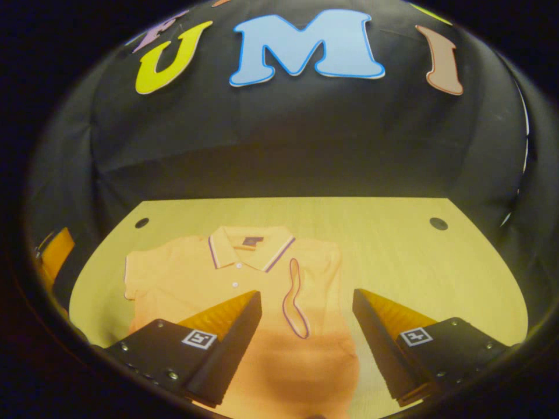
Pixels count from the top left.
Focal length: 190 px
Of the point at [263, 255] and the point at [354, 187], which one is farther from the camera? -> point at [354, 187]
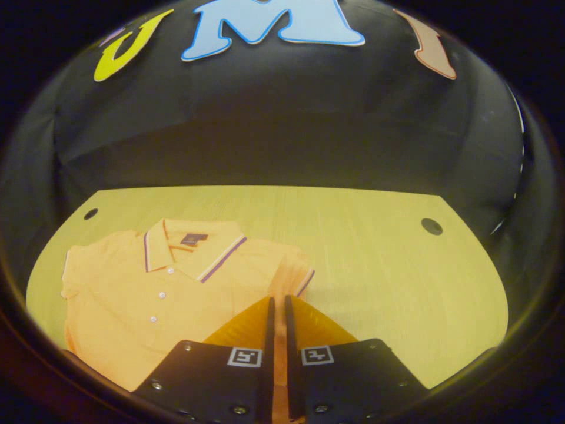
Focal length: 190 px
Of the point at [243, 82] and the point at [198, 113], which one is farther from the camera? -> point at [198, 113]
